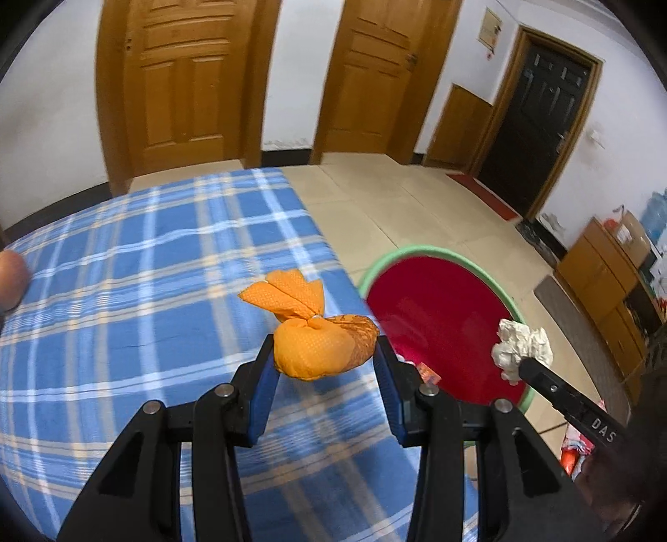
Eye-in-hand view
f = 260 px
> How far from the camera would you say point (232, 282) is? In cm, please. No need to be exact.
21 cm
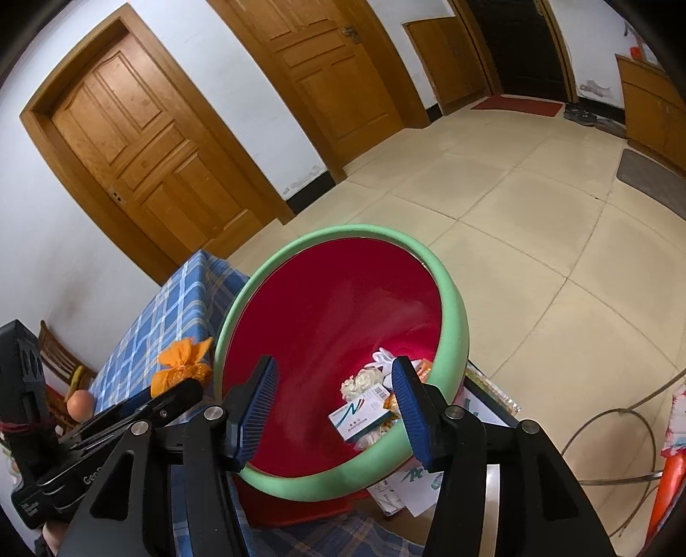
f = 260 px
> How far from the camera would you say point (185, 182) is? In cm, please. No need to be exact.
141 cm
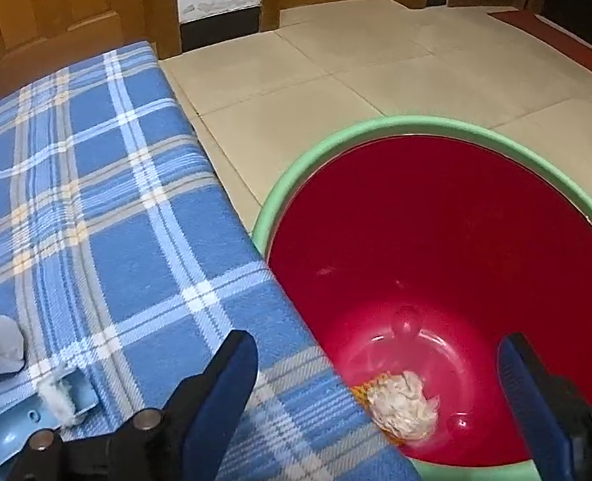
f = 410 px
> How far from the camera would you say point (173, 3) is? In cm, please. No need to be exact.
129 cm
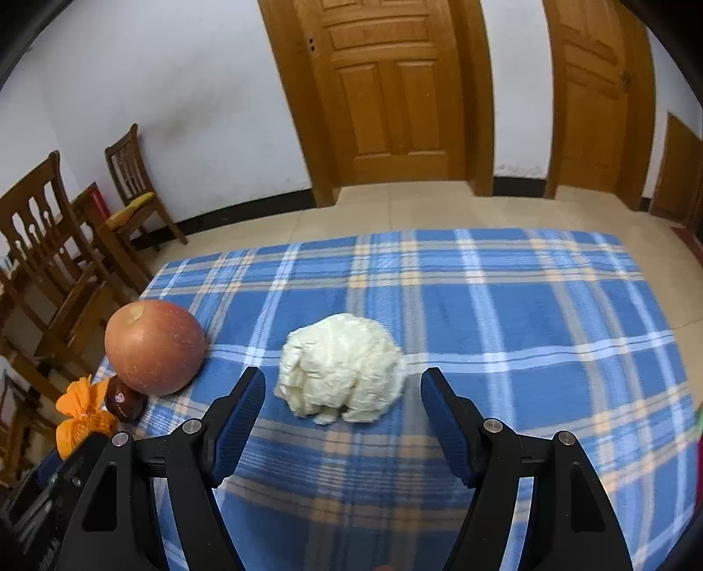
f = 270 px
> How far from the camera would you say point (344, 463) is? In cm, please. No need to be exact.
12 cm
